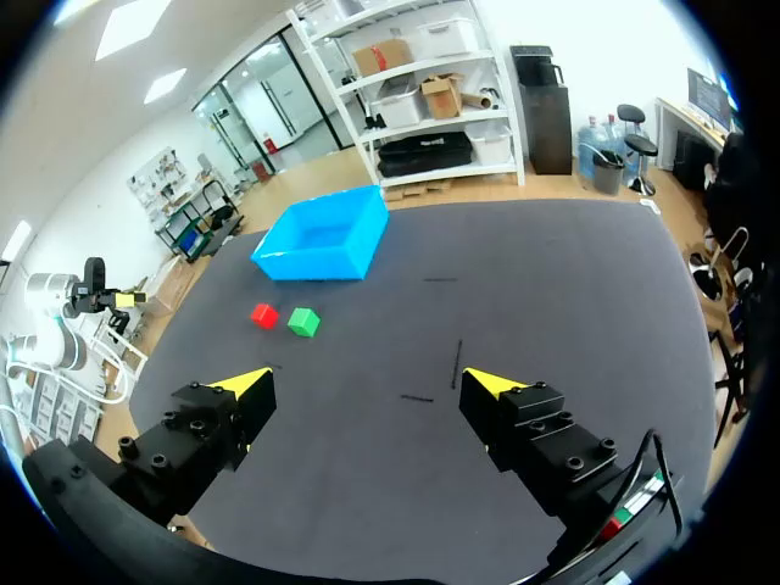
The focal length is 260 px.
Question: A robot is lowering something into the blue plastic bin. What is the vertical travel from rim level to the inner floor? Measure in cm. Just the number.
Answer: 7.0

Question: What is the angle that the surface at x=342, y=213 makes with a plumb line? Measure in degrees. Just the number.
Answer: 5

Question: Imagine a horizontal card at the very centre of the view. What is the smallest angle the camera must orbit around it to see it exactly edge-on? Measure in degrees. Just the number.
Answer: 47

